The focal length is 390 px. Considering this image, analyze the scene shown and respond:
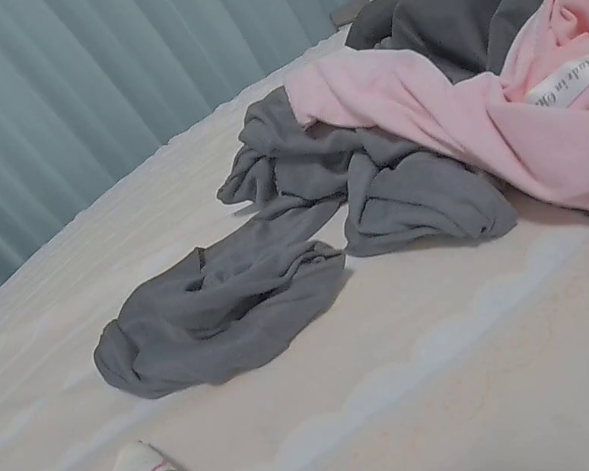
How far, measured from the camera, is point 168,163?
27.48 inches

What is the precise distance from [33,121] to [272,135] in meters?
1.142

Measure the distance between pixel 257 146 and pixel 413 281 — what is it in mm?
135

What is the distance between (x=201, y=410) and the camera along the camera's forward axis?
0.150 meters

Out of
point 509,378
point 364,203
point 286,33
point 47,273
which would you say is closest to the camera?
point 509,378

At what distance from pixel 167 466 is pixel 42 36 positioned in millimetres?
1318

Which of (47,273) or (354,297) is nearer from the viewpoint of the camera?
(354,297)

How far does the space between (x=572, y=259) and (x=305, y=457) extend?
0.120 meters

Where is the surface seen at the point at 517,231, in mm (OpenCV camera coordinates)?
(92, -6, 159)

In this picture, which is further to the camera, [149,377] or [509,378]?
[149,377]

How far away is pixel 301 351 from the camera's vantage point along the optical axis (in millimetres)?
156

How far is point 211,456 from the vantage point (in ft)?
0.415

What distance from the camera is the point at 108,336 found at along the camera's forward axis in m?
0.200

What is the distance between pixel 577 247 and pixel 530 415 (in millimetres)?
74

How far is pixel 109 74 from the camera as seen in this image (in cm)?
113.2

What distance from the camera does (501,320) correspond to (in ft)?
0.417

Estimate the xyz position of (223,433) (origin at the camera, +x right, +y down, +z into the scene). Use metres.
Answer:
(-0.026, 0.074, 0.135)

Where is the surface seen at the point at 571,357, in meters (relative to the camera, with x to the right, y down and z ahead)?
(0.085, 0.030, 0.104)

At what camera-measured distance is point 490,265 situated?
5.93 inches

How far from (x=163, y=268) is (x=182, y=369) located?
14.1 centimetres

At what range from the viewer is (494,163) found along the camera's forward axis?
15.8 cm

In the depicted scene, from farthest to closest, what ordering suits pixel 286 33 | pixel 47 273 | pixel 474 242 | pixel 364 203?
pixel 286 33
pixel 47 273
pixel 364 203
pixel 474 242
